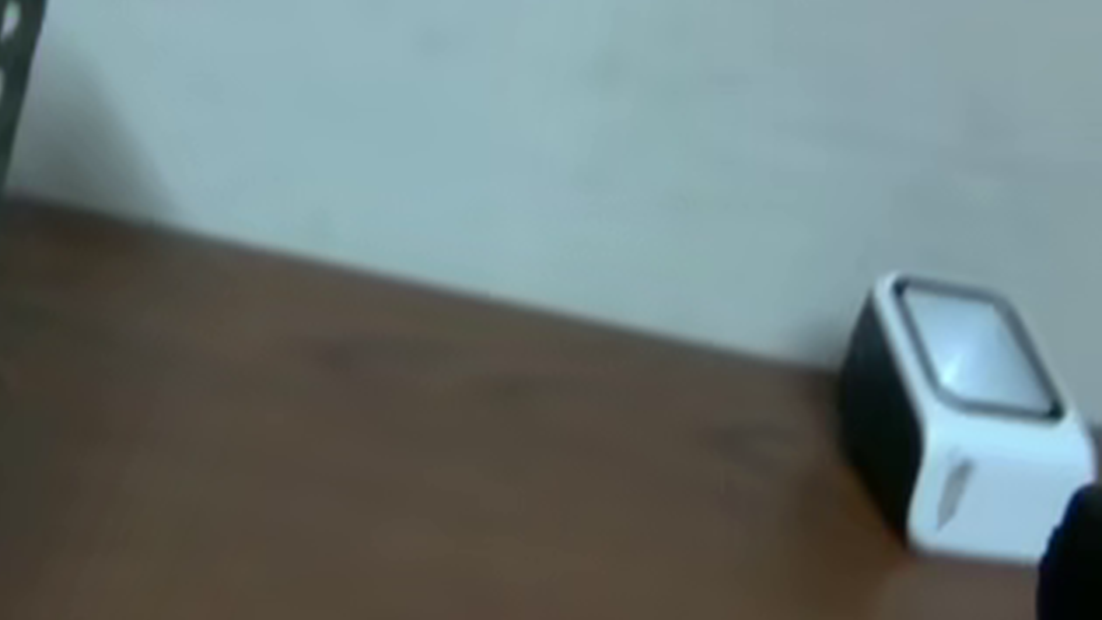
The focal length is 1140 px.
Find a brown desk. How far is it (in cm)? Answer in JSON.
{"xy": [386, 544], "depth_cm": 42.4}
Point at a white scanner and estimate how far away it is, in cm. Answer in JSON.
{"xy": [963, 422], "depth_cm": 49.1}
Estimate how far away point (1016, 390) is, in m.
0.52
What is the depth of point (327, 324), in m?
0.57
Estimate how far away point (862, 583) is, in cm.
47.3
